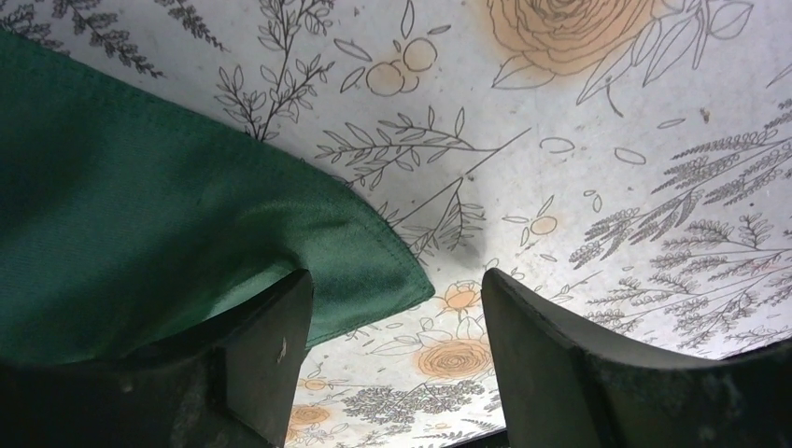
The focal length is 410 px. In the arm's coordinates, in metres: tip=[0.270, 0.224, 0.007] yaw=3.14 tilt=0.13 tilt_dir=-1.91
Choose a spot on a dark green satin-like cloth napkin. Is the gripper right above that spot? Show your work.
Dark green satin-like cloth napkin: at (163, 214)
Going straight down, the gripper lands at: (397, 268)
Error right in the image ≈ -0.070 m
Error up in the image ≈ 0.037 m
Image right, in the arm's axes = (cos(yaw), sin(yaw)) = (cos(3.14), sin(3.14)) = (-1.000, 0.002)
Image up, in the arm's axes = (-sin(yaw), cos(yaw)) = (-0.002, -1.000)
Move = error right × image right + error up × image up = -0.070 × (-1.000, 0.002) + 0.037 × (-0.002, -1.000) = (0.070, -0.037) m
Goal = tip + move = (0.270, 0.224) + (0.070, -0.037) = (0.340, 0.187) m
Distance to move = √(0.070² + (-0.037)²) = 0.079 m
Lined up (within 0.02 m)? 0.079 ≥ 0.02, so no
